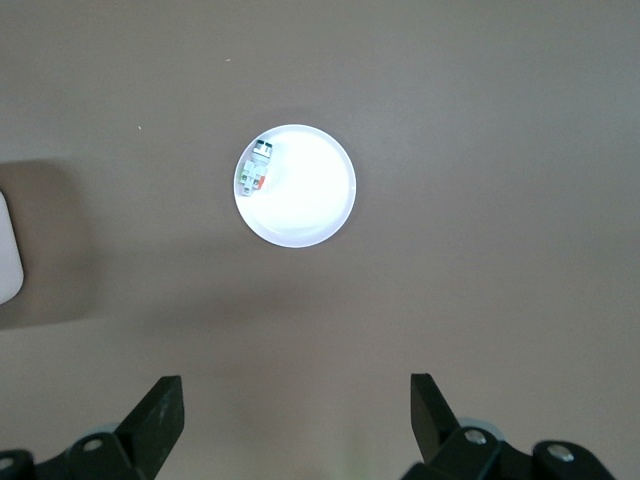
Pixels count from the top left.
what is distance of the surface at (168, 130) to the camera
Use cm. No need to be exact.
Depth: 58 centimeters.
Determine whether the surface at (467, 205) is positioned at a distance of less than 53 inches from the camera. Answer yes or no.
Yes.
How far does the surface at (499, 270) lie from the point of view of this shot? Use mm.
631 millimeters.
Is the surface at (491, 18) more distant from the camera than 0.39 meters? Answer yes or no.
Yes.
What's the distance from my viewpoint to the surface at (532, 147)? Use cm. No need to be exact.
I'd estimate 60 centimeters.
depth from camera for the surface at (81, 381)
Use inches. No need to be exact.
Approximately 25 inches.
